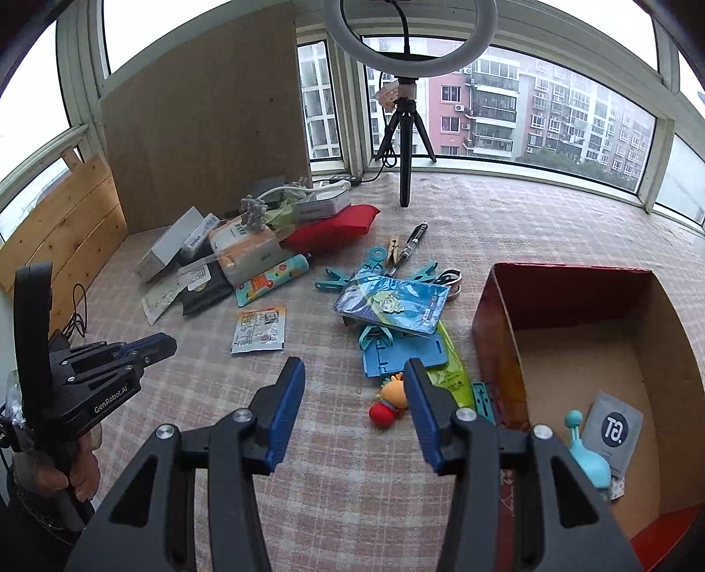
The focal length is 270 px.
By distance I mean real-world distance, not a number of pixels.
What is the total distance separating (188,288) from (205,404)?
180mm

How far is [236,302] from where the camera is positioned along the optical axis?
0.327 meters

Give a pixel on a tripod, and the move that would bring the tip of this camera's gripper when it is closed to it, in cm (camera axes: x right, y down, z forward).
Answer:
(407, 131), offset (8.8, -30.3, 25.4)

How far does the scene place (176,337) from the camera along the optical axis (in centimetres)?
29.7

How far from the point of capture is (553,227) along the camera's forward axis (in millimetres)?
372

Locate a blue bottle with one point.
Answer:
(588, 458)

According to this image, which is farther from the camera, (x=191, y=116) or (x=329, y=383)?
(x=191, y=116)

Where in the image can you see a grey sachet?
(617,433)

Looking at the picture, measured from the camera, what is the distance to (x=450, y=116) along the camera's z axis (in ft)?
1.521

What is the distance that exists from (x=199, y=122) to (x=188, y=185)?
13.8 centimetres

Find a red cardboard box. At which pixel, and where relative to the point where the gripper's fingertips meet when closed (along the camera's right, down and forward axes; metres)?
(493, 303), offset (0.110, -0.029, 0.067)

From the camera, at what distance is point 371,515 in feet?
0.521

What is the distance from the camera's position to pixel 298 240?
34.4 cm

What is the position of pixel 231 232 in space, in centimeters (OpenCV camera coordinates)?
(-17.4, -8.6, 35.1)

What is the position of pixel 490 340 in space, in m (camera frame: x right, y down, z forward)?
(0.113, 0.039, 0.202)

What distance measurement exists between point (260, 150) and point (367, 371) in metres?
0.409

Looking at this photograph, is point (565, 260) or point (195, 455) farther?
point (565, 260)

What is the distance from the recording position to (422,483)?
173mm

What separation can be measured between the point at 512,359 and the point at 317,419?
16.7cm

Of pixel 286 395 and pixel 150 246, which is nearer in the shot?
pixel 286 395

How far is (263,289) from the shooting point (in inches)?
12.82
